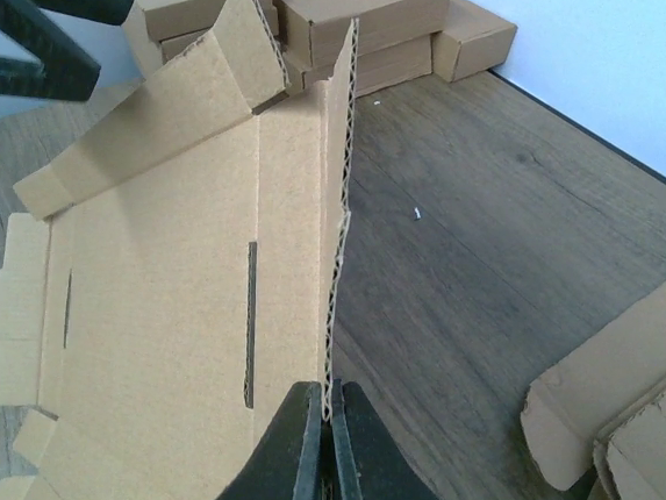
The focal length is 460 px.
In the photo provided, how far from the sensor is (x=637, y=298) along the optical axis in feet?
1.234

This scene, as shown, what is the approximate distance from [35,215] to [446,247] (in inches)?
12.65

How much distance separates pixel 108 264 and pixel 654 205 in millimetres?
480

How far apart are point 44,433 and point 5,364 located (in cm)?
6.1

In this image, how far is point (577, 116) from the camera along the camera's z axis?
0.545 meters

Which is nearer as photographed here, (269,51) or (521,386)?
(269,51)

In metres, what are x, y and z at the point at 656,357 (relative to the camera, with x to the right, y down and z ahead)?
(0.237, 0.079, 0.339)

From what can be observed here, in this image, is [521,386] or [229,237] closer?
[229,237]

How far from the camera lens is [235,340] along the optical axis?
13.2cm

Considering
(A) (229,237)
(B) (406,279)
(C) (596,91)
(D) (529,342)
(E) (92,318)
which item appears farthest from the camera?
(C) (596,91)

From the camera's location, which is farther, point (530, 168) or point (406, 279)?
point (530, 168)

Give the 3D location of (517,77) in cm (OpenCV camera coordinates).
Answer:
(24.0, -22.5, 59.3)

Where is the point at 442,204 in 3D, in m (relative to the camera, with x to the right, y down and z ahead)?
(0.105, -0.044, 0.440)

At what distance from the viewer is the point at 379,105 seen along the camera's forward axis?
541 millimetres

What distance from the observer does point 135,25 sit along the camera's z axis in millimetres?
478

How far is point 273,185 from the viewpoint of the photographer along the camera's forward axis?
0.127 m

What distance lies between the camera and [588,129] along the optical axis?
541mm

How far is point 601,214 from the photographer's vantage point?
0.434 m

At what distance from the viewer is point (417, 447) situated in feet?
0.987

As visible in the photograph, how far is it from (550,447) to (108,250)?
0.935ft

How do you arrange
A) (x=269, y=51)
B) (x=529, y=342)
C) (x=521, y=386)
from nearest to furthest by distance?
(x=269, y=51)
(x=521, y=386)
(x=529, y=342)

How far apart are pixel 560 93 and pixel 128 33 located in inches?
21.09

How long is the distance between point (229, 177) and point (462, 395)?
252 millimetres
